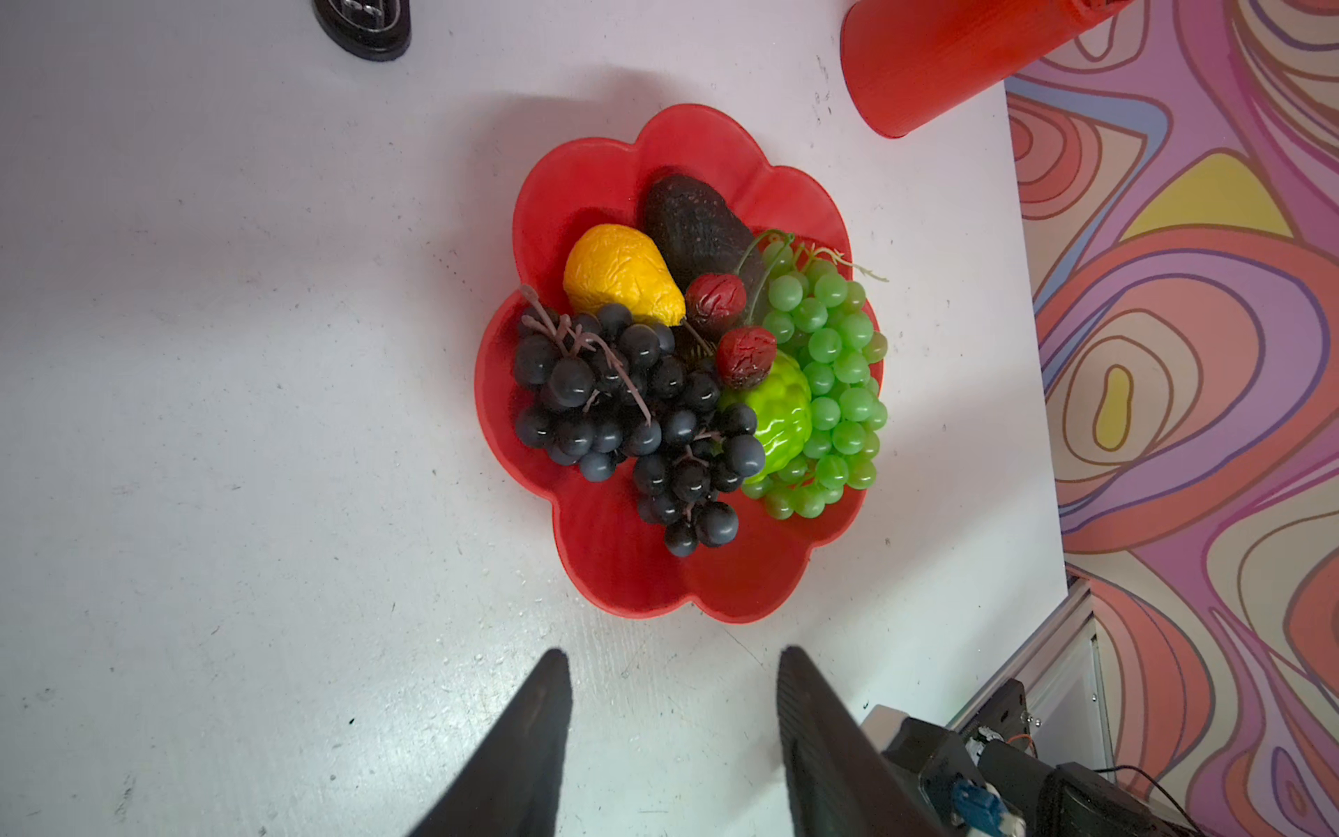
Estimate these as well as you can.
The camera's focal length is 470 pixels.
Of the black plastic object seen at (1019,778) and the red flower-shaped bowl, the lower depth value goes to the red flower-shaped bowl.
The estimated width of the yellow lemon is 3.5 centimetres.
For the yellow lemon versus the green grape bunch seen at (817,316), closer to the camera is the yellow lemon.
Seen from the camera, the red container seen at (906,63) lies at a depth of 34.3 centimetres.
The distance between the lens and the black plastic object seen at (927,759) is 21.1 centimetres.
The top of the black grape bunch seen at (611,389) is 8.5 centimetres above the table.
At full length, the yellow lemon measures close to 5.1 centimetres.
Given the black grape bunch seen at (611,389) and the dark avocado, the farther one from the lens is the dark avocado.
